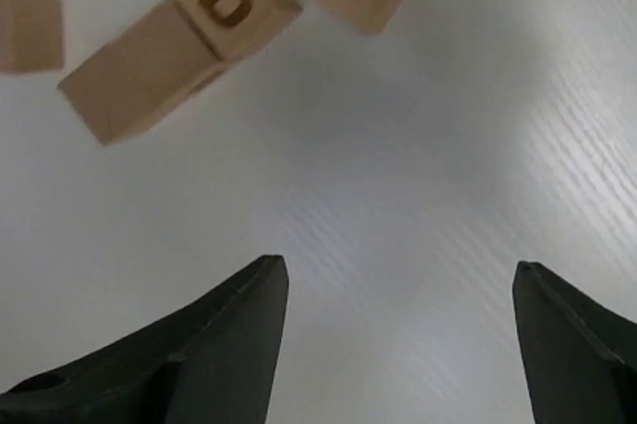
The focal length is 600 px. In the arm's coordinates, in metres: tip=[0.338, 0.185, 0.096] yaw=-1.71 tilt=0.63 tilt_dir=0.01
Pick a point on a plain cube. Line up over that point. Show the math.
Plain cube: pixel (8, 32)
Going straight down, the gripper lands at: (425, 179)
Offset right in the picture ≈ -0.159 m
Offset up in the picture ≈ 0.061 m
Picture right, in the arm's axes = (cos(yaw), sin(yaw)) = (cos(-1.71), sin(-1.71)) = (-0.139, -0.990)
Picture up, in the arm's axes = (-sin(yaw), cos(yaw)) = (0.990, -0.139)
Move = offset right × picture right + offset up × picture up = -0.159 × (-0.139, -0.990) + 0.061 × (0.990, -0.139) = (0.082, 0.149) m
Target = tip + move = (0.338, 0.185) + (0.082, 0.149) = (0.420, 0.334) m
Length of the move = √(0.082² + 0.149²) = 0.170 m
Lined up to begin with (within 0.02 m)? 0.170 ≥ 0.02, so no
